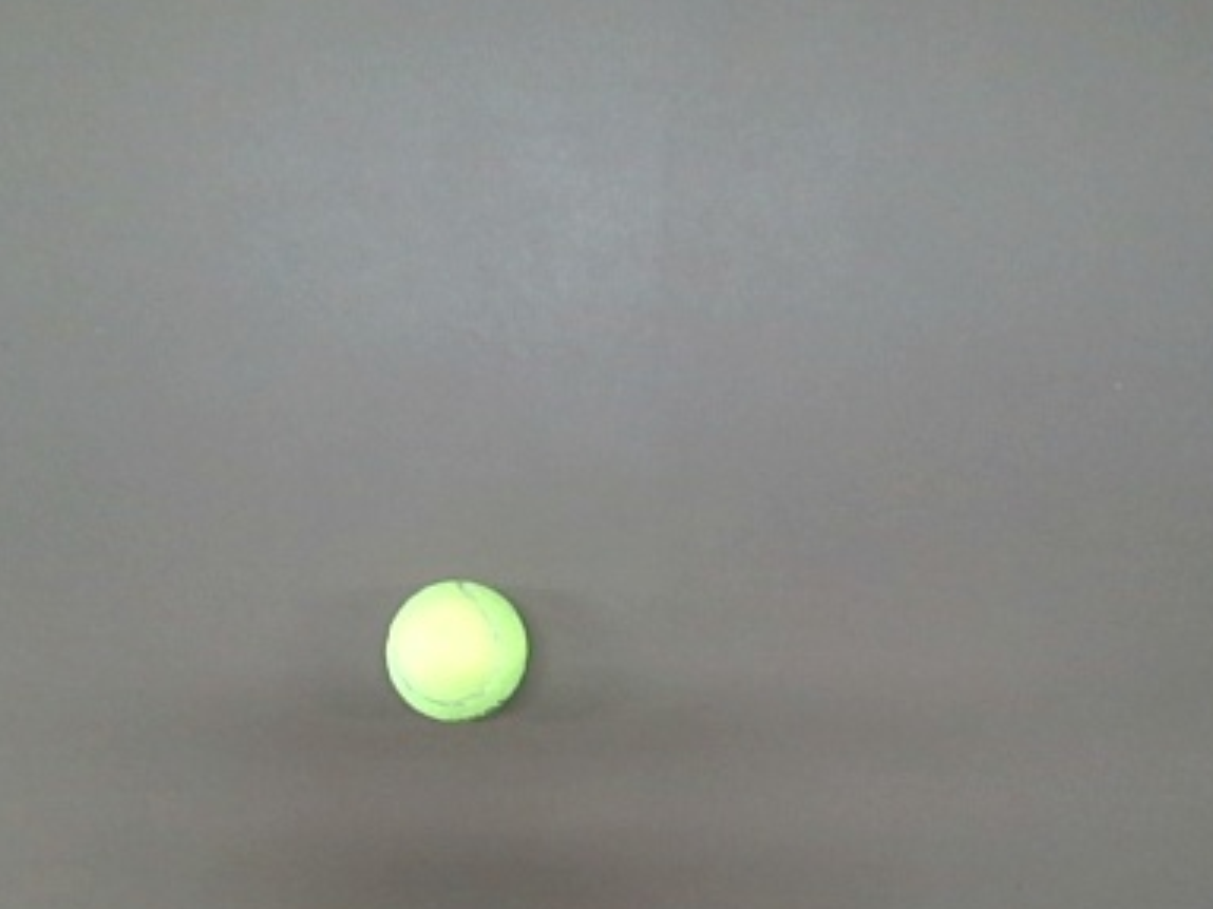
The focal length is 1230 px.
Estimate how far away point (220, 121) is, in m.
0.579
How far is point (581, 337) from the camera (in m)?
0.592
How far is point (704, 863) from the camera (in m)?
0.631
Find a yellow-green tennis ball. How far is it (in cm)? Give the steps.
Position in the image: (457, 654)
Endpoints: (387, 650), (527, 650)
Size in the image = 527 - 387 = 140 px
Real size ≈ 6.5 cm
Depth = focal length · real size / size in the image = 1230 · 6.5 / 140 = 57.1 cm
